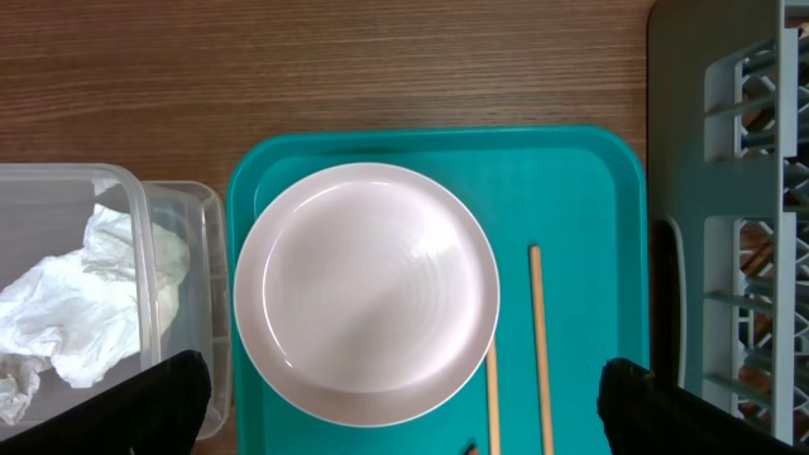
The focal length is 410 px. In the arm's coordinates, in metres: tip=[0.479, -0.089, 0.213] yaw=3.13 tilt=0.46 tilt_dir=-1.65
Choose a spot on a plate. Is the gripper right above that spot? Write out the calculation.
Plate: at (367, 290)
Where the gripper would land: (393, 273)
Offset right in the image ≈ -0.020 m
Offset up in the image ≈ -0.012 m
Image right, in the arm's axes = (cos(yaw), sin(yaw)) = (cos(3.13), sin(3.13)) = (-1.000, 0.012)
Image up, in the arm's axes = (-sin(yaw), cos(yaw)) = (-0.012, -1.000)
Move = offset right · image right + offset up · image up = -0.020 · (-1.000, 0.012) + (-0.012) · (-0.012, -1.000) = (0.020, 0.012) m
Target = tip + move = (0.479, -0.089) + (0.020, 0.012) = (0.499, -0.077) m
Distance to move = √(0.020² + 0.012²) = 0.023 m
Lined up (within 0.02 m)? 0.023 ≥ 0.02, so no
